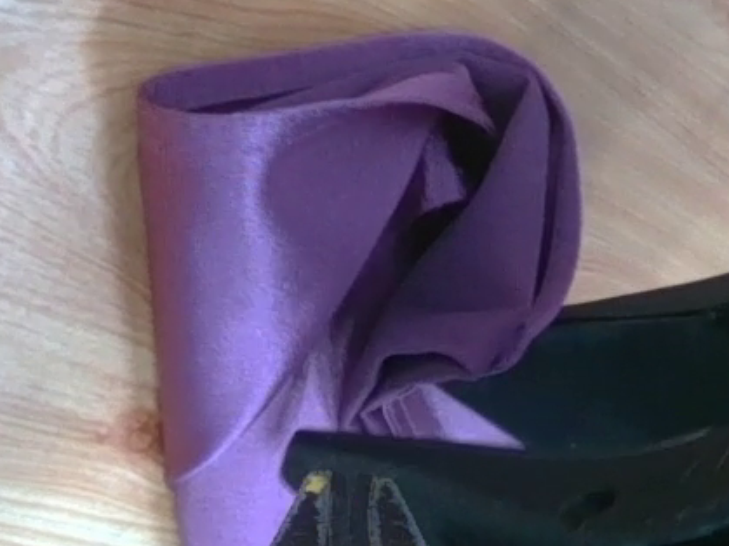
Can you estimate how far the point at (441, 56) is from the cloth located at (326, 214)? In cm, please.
about 4.1 centimeters

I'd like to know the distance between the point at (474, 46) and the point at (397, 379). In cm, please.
about 6.7 centimeters

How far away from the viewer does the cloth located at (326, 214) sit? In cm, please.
about 20.4 centimeters

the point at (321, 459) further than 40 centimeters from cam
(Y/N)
N

